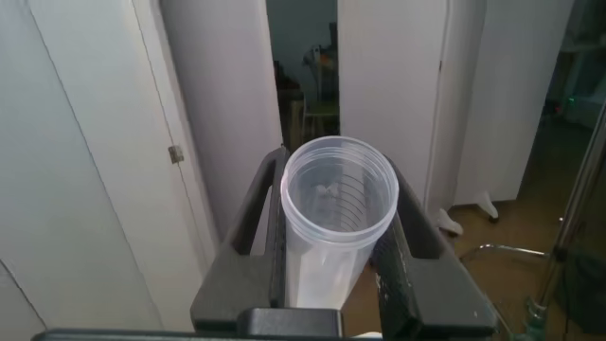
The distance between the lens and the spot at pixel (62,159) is 89.6 cm.
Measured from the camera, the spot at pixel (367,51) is 113.0 cm away.
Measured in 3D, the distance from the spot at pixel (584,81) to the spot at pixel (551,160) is 67.0 cm.
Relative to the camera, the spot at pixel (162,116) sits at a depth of 70.3 cm.
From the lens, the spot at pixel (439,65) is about 116.7 cm away.
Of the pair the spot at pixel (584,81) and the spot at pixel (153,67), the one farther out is the spot at pixel (584,81).
